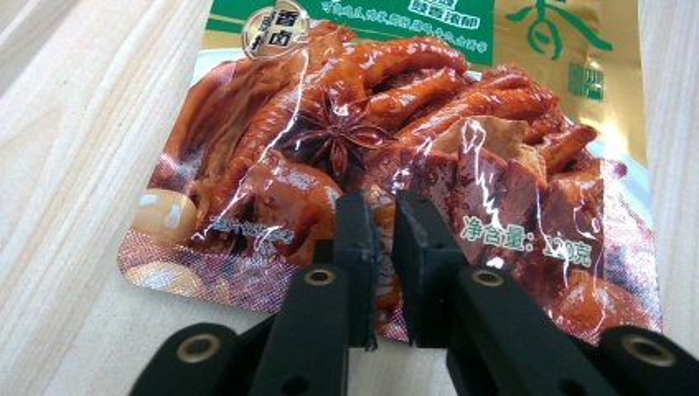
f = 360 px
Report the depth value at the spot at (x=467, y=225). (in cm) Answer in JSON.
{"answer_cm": 10.8}
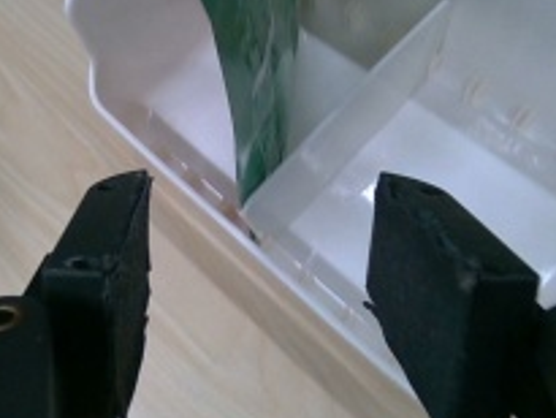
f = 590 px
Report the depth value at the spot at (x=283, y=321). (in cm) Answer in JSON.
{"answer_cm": 27.9}
